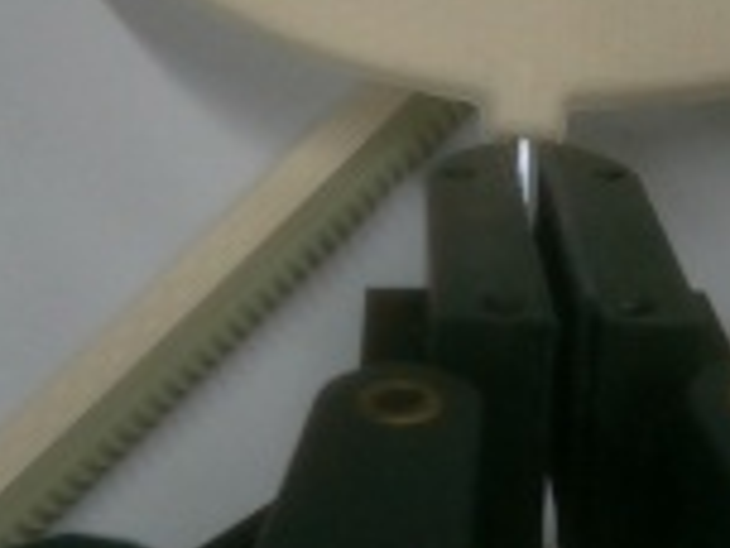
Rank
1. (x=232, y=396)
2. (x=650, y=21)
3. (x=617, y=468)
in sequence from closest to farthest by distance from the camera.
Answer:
(x=617, y=468) → (x=650, y=21) → (x=232, y=396)

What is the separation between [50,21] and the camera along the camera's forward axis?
14.0 cm

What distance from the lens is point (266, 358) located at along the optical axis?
0.421 ft

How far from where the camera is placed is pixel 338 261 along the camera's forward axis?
130 millimetres

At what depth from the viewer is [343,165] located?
0.122 m

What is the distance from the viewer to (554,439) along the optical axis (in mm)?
78

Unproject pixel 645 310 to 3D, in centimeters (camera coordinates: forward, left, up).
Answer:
(7.4, -2.0, -0.2)

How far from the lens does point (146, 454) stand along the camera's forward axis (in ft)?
0.416

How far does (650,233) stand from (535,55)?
32 millimetres

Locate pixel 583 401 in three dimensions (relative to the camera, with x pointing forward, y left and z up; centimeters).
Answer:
(7.5, -1.6, -0.9)

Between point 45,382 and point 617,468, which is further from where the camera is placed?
point 45,382

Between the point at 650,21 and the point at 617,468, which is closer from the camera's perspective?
the point at 617,468

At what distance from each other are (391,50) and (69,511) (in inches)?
2.57

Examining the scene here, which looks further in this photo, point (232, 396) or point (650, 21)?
point (232, 396)

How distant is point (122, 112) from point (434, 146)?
0.043 m

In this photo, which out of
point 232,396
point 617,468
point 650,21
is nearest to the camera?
point 617,468

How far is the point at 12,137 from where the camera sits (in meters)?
0.137

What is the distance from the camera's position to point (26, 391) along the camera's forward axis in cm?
13.0

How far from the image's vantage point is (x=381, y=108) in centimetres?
11.9

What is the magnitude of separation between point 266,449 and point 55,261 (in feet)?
0.116

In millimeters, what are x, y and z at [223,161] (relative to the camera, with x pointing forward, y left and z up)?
(134, 18, 15)

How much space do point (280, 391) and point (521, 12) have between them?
2.08 inches
